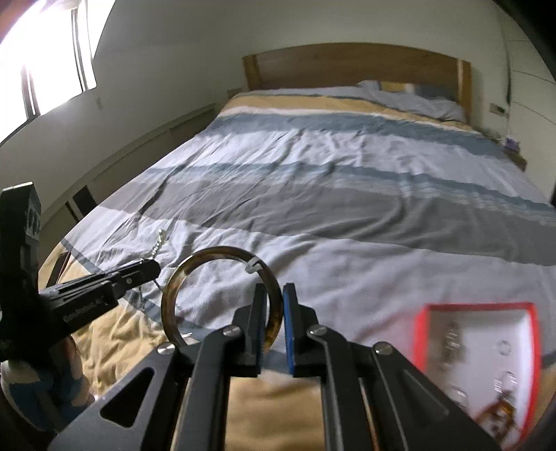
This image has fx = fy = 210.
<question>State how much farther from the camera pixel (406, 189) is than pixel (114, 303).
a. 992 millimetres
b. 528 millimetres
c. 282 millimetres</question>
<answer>c</answer>
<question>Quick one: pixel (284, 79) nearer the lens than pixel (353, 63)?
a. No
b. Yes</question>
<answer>a</answer>
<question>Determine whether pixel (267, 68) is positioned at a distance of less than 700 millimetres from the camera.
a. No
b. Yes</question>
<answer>a</answer>
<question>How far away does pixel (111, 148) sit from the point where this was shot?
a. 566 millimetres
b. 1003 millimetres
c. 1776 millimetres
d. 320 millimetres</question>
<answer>b</answer>
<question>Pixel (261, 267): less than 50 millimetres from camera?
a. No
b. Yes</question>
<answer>a</answer>
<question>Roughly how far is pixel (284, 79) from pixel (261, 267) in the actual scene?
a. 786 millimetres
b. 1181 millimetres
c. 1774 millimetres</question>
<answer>c</answer>
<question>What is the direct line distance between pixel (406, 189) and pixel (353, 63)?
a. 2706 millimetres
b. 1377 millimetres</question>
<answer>b</answer>
